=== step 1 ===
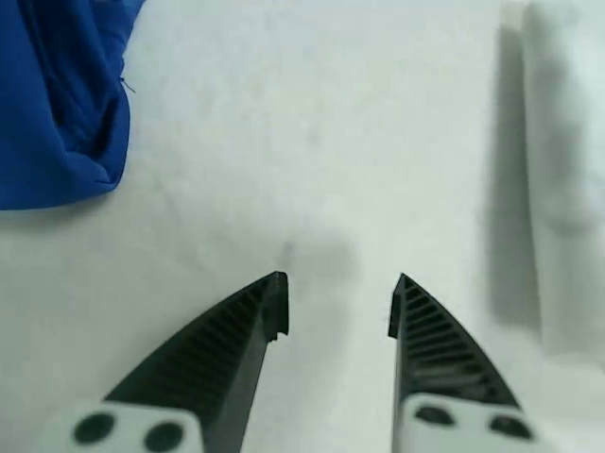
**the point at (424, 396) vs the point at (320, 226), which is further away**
point at (320, 226)

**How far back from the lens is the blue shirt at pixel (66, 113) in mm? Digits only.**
136

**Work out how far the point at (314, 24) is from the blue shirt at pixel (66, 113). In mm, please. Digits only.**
87

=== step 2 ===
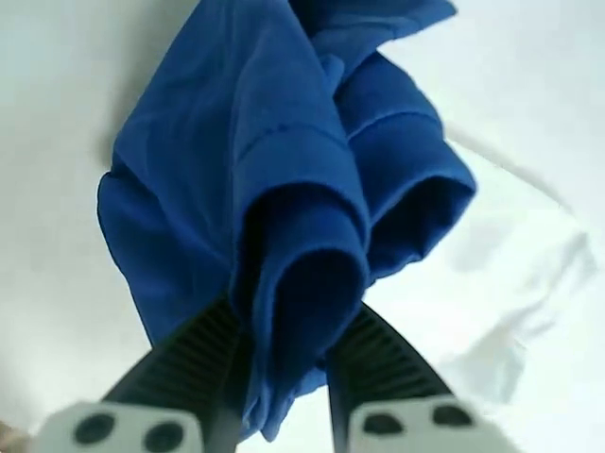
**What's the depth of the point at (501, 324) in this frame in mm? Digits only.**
251

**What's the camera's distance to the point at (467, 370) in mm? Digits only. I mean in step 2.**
253

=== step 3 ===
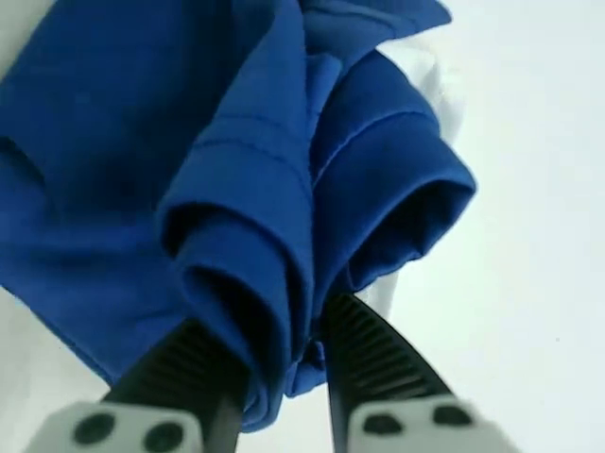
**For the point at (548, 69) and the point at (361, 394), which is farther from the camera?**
point at (548, 69)

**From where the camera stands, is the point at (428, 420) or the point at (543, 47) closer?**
point at (428, 420)

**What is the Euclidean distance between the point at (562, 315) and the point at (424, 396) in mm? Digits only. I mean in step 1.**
69

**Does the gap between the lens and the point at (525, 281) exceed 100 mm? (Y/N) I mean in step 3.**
Y.

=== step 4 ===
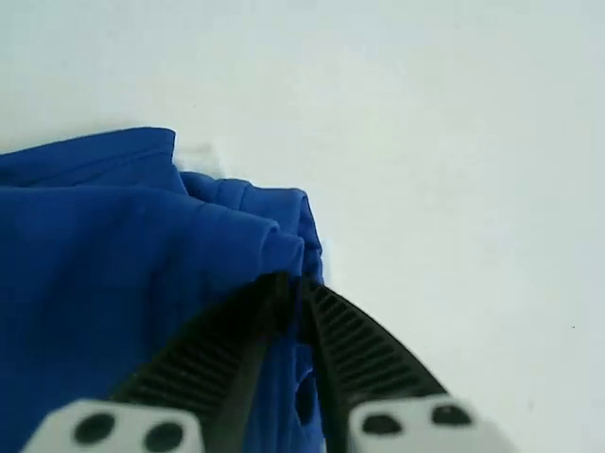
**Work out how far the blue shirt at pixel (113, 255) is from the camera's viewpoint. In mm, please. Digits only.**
131

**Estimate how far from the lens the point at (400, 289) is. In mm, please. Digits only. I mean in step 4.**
189

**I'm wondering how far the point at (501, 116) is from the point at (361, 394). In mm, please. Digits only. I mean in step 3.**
185

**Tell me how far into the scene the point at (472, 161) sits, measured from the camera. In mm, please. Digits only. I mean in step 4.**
206

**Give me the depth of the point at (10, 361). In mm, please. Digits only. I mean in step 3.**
193

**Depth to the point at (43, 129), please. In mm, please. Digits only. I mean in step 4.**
161

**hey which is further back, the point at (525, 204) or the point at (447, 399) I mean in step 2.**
point at (525, 204)

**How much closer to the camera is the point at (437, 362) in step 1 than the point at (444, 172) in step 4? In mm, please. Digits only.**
110

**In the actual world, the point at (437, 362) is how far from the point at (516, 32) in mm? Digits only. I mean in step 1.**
124

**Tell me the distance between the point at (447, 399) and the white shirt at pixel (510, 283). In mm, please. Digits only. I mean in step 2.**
189

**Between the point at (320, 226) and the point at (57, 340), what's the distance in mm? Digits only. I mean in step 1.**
92

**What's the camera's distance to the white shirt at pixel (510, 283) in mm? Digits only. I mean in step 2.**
246

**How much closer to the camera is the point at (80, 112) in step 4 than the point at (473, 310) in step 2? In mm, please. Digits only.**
82

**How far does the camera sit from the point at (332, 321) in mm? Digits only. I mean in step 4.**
108

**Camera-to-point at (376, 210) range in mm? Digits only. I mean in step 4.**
191

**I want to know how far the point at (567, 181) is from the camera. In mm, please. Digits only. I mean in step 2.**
263

